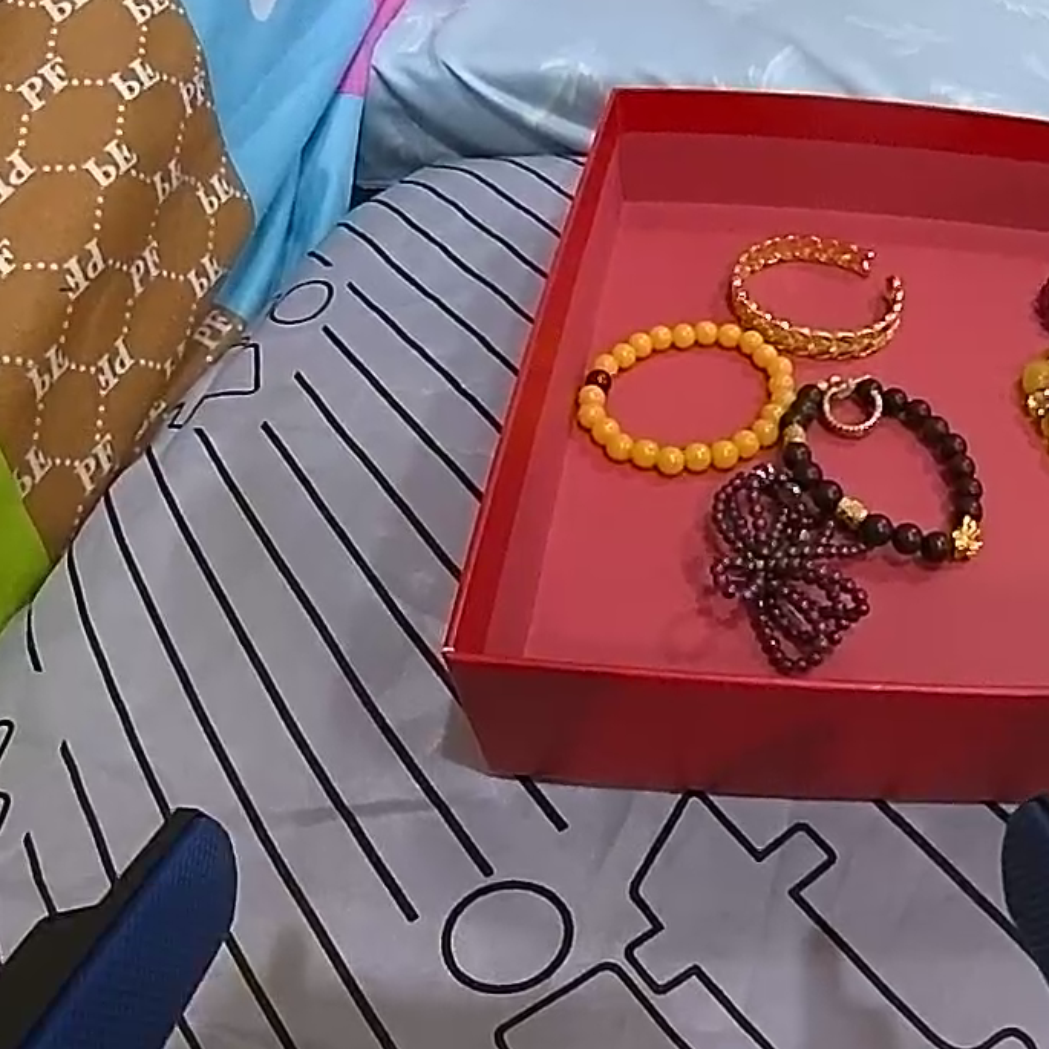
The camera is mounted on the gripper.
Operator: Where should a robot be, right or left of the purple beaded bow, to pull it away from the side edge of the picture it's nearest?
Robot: Left.
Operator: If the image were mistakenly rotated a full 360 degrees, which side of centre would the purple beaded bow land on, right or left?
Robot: Right.
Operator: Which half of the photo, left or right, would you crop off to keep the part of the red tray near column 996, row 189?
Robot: Left.
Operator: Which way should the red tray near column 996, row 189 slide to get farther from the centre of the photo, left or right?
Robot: Right.
